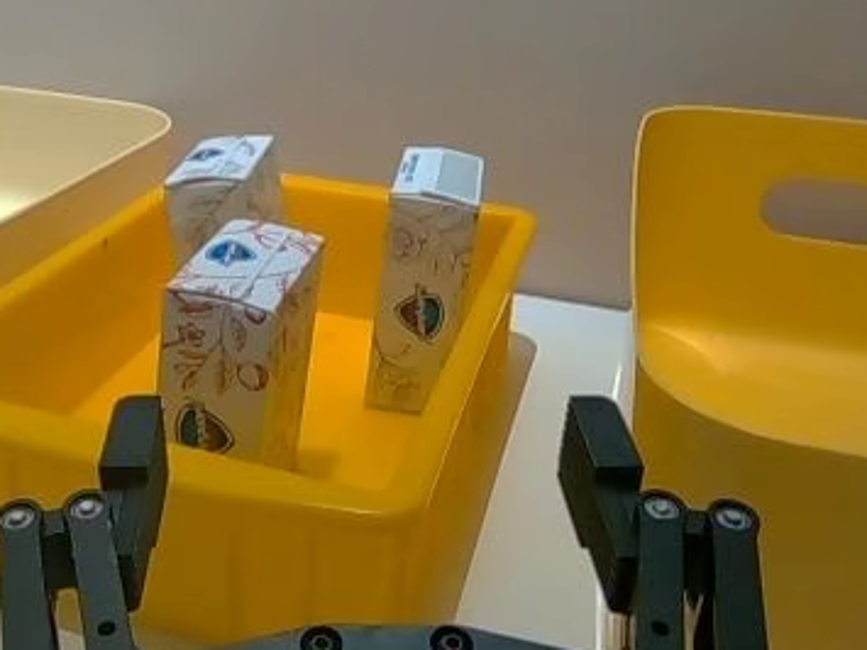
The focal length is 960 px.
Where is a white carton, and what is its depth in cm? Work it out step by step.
Pixel: (435, 196)
Edges: (408, 411), (441, 149)
Span in pixels = √((441 − 408)² + (411 − 149)²) = 264 px
Physical span ≈ 11.1 cm
Distance from the camera = focal length × physical span ÷ span in pixels = 960 × 11.1 ÷ 264 = 40.4 cm
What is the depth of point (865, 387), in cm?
44.8
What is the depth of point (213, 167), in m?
0.390
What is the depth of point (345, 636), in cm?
11.9
